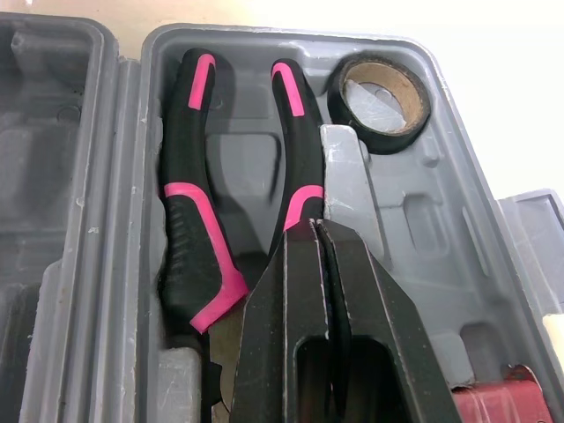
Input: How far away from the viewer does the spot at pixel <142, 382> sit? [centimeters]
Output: approx. 7.9 cm
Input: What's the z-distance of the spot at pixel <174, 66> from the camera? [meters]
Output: approx. 0.124 m
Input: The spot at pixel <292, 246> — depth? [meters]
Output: approx. 0.073 m
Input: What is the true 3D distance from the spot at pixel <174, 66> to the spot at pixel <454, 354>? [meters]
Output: approx. 0.130 m
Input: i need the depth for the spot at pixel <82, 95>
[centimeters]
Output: approx. 12.4 cm
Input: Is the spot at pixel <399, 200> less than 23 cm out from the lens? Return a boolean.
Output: true
